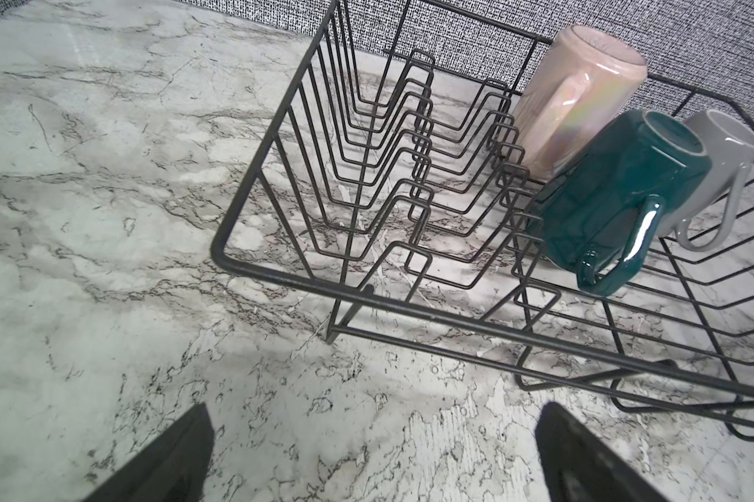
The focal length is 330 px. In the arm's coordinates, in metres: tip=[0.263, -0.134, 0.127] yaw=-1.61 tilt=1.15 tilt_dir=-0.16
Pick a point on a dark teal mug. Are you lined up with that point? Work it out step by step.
Dark teal mug: at (641, 166)
Where the gripper would land, going straight down: (315, 469)
Offset right in the picture ≈ 0.193 m
Offset up in the picture ≈ 0.154 m
Picture right, in the arm's axes = (cos(yaw), sin(yaw)) = (cos(-1.61), sin(-1.61)) = (-0.039, -0.999)
Picture up, in the arm's axes = (-sin(yaw), cos(yaw)) = (0.999, -0.039)
Move = offset right × picture right + offset up × picture up = 0.193 × (-0.039, -0.999) + 0.154 × (0.999, -0.039) = (0.146, -0.199) m
New position = tip + move = (0.263, -0.134) + (0.146, -0.199) = (0.409, -0.333) m
Distance to move = √(0.146² + (-0.199)²) = 0.247 m
Lined up (within 0.02 m)? 0.247 ≥ 0.02, so no
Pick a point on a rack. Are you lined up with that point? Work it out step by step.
Rack: at (720, 334)
Where the gripper would land, going straight down: (315, 469)
Offset right in the picture ≈ 0.396 m
Offset up in the picture ≈ 0.109 m
Picture right, in the arm's axes = (cos(yaw), sin(yaw)) = (cos(-1.61), sin(-1.61)) = (-0.039, -0.999)
Picture up, in the arm's axes = (-sin(yaw), cos(yaw)) = (0.999, -0.039)
Move = offset right × picture right + offset up × picture up = 0.396 × (-0.039, -0.999) + 0.109 × (0.999, -0.039) = (0.093, -0.400) m
New position = tip + move = (0.263, -0.134) + (0.093, -0.400) = (0.356, -0.534) m
Distance to move = √(0.093² + (-0.400)²) = 0.411 m
Lined up (within 0.02 m)? 0.411 ≥ 0.02, so no
